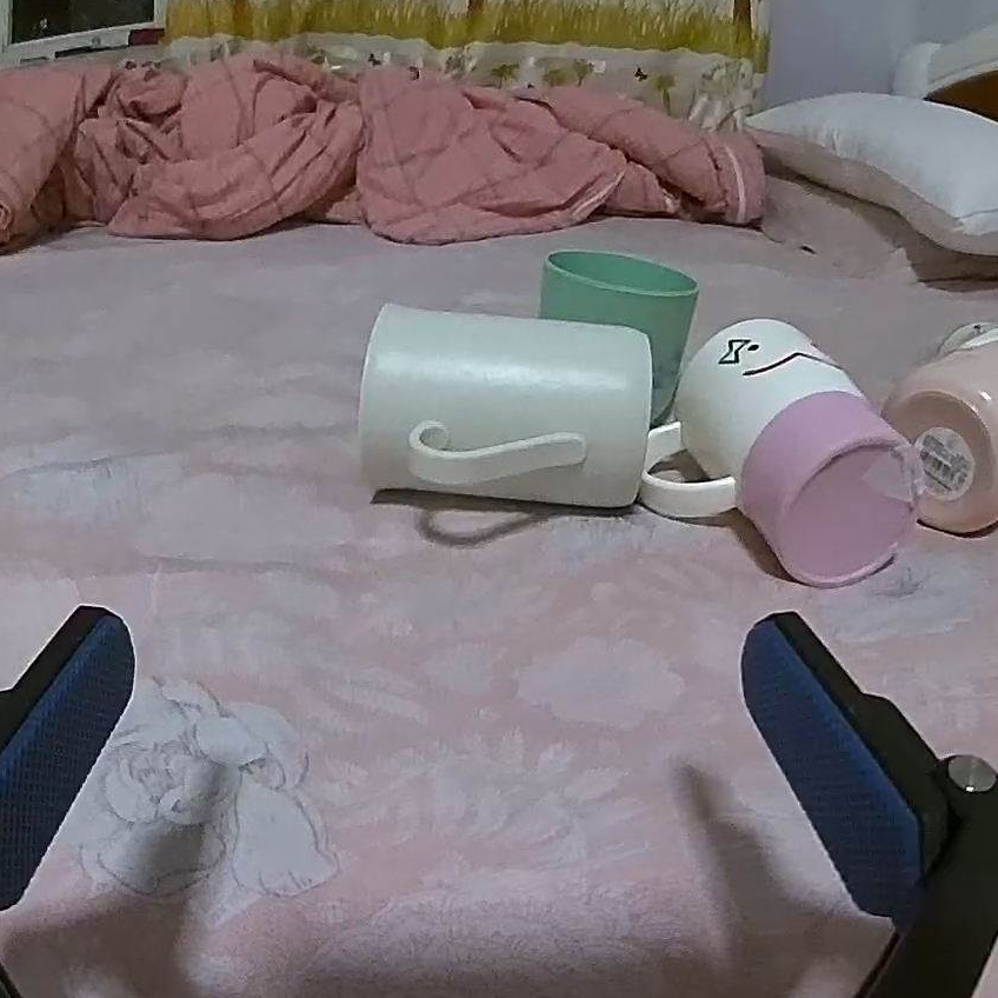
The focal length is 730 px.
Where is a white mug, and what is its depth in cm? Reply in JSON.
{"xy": [504, 407], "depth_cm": 27.0}
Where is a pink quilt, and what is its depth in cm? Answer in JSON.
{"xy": [438, 843], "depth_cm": 13.5}
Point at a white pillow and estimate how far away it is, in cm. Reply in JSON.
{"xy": [975, 184], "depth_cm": 71.3}
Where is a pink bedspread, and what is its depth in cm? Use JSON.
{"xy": [235, 147], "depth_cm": 98.1}
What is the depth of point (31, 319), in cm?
57.2
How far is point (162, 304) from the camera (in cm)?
61.9
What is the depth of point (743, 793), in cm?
14.3
